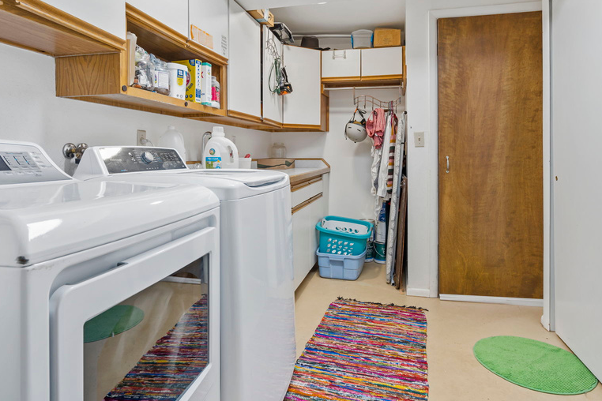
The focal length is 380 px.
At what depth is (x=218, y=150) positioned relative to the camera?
6.75ft

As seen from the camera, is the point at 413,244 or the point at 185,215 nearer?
the point at 185,215

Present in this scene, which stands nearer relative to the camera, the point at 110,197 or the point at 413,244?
the point at 110,197

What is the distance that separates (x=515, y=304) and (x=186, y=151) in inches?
97.6

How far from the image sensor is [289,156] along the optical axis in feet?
13.3

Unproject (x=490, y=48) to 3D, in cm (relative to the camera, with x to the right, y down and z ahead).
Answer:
(133, -107, 260)

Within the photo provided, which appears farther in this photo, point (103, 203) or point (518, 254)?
point (518, 254)

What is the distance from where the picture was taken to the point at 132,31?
65.0 inches

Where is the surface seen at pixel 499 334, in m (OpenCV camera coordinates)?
(1.17, 0.78, 2.28)

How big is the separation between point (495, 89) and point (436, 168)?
68 cm

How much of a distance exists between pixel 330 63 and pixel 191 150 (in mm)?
1788

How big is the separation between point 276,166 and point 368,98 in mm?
1176

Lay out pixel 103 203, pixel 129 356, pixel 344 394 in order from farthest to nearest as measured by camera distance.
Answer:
pixel 344 394 > pixel 129 356 > pixel 103 203

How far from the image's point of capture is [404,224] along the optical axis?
310cm

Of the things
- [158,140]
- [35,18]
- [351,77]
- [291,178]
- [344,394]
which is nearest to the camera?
[35,18]

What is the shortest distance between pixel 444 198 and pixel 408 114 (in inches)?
26.7

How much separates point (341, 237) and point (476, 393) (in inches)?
68.9

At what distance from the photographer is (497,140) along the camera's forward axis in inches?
105

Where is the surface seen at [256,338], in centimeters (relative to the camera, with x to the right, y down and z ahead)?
(-15, 45, 131)

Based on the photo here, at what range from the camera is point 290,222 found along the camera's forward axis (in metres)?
1.63

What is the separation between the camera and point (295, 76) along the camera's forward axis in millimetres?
3425

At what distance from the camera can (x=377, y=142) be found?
3.46 m

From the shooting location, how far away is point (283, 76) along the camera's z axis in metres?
3.21
